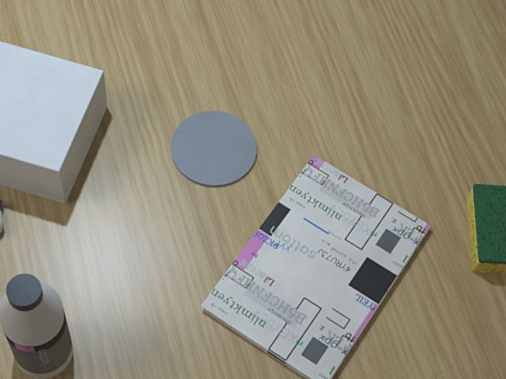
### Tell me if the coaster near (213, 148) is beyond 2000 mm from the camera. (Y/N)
N.

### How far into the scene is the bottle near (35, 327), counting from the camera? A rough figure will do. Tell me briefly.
The range from the camera to the bottle near (35, 327) is 893 mm.

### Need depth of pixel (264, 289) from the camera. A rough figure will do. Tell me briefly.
The estimated depth of pixel (264, 289) from the camera is 1049 mm.

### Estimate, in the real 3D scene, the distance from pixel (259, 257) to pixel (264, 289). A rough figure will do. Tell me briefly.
The direct distance between pixel (259, 257) and pixel (264, 289) works out to 36 mm.

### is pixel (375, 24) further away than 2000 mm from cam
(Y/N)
N.

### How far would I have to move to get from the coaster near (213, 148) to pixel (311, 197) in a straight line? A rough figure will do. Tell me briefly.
Pixel (311, 197) lies at a distance from the coaster near (213, 148) of about 123 mm.

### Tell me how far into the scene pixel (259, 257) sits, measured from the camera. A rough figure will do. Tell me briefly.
The range from the camera to pixel (259, 257) is 1066 mm.

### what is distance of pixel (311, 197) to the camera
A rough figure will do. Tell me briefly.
In this image, the depth of pixel (311, 197) is roughly 1104 mm.

